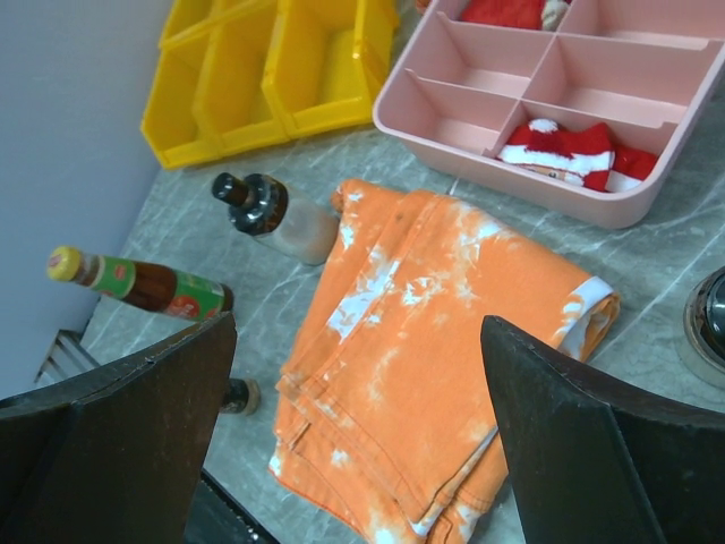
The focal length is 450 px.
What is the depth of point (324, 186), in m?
0.520
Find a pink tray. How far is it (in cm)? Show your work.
Pixel: (632, 65)
Edges: (374, 113), (697, 113)
Size in pixels = 697 − 374 = 323 px
True size ≈ 23.8 cm
Distance = focal length × true size ÷ size in pixels = 450 × 23.8 ÷ 323 = 33.2 cm
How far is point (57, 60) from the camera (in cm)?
60.8
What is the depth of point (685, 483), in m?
0.053
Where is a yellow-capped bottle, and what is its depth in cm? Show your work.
Pixel: (154, 288)
Edges: (49, 261), (231, 307)
Size in pixels = √((231 − 49)² + (307 − 261)²) = 188 px
True size ≈ 19.2 cm
Distance = focal length × true size ÷ size in pixels = 450 × 19.2 ÷ 188 = 46.0 cm
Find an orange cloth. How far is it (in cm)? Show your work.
Pixel: (389, 442)
Edges: (327, 510), (495, 219)
Size in pixels = √((495 − 327)² + (510 − 219)²) = 336 px
True size ≈ 28.4 cm
Distance = focal length × true size ÷ size in pixels = 450 × 28.4 ÷ 336 = 38.0 cm
